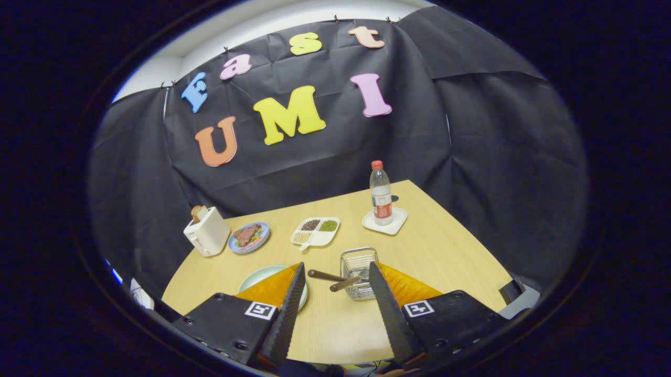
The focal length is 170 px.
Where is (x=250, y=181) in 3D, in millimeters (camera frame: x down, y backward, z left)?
(-74, -894, 529)

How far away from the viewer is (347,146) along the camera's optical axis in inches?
34.96

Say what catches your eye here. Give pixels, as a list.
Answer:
- wire cutlery holder (358,272)

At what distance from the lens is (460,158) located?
0.765m

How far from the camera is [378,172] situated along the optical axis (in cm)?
46.3

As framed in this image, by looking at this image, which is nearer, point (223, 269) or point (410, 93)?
point (223, 269)

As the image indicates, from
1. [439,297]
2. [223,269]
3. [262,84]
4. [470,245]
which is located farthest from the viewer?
[262,84]

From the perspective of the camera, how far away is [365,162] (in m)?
0.931

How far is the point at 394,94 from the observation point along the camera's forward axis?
0.758m

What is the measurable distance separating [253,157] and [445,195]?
3.932 ft

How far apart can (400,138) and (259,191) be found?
35.28 inches

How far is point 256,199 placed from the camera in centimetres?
93.8

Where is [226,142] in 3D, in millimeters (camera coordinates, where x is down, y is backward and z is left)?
(-337, -778, 667)

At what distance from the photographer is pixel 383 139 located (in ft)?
2.896

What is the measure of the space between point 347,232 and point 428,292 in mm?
471

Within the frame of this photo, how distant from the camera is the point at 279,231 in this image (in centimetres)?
62.8

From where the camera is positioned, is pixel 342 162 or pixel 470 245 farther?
pixel 342 162

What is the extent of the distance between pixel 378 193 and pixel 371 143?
1.716ft
